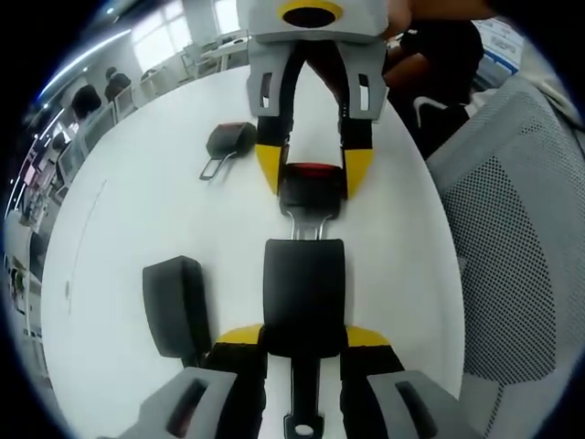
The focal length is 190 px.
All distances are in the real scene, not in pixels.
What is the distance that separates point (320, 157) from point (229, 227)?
4.50 inches

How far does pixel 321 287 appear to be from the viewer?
103 mm

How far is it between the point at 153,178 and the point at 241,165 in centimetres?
14.2

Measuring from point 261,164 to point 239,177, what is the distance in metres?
0.049

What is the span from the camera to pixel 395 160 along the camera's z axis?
185mm

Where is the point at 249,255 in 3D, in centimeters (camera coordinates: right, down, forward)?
(-4.0, 1.8, 14.9)

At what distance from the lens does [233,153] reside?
0.189 meters

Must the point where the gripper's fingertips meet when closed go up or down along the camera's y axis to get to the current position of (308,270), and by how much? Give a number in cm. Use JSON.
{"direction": "up", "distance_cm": 3.8}

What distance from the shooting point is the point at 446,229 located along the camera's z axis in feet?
0.481

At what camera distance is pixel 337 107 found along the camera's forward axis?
237 mm

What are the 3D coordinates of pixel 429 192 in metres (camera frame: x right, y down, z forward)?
(0.133, -0.042, 0.165)

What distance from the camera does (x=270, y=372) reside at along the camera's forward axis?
0.361 ft

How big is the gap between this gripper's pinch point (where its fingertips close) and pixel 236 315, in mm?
53

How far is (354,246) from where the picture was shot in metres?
0.147

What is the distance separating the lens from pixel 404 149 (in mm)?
193

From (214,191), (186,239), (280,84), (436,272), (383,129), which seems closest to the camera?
(280,84)

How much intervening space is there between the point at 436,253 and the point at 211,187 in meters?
0.226

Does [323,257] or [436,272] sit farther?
[436,272]

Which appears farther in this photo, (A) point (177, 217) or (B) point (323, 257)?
(A) point (177, 217)

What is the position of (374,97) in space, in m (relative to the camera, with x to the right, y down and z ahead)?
(0.052, -0.094, 0.103)

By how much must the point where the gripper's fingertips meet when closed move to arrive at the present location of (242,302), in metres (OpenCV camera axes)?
(-0.046, -0.007, 0.018)

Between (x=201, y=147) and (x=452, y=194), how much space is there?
31.8 cm

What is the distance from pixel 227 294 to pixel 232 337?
56 millimetres

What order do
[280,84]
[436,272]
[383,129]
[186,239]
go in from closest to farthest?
[280,84], [436,272], [186,239], [383,129]

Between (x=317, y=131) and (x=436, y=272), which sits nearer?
(x=436, y=272)

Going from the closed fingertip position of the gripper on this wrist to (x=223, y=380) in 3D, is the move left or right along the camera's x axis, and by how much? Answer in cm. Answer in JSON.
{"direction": "left", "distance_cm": 3.1}

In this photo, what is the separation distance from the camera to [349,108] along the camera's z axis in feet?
0.367
